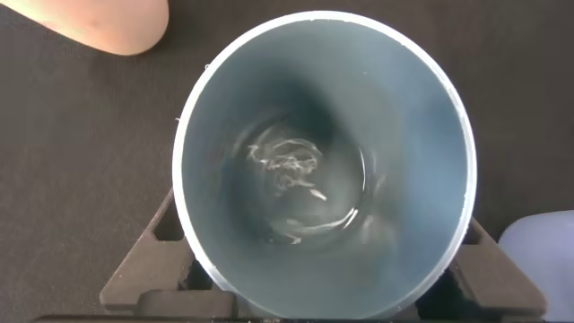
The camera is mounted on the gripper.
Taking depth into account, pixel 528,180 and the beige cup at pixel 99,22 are 263 mm apart.
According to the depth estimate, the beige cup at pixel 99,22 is 139 mm from the camera.
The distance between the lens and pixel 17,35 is 186 mm.
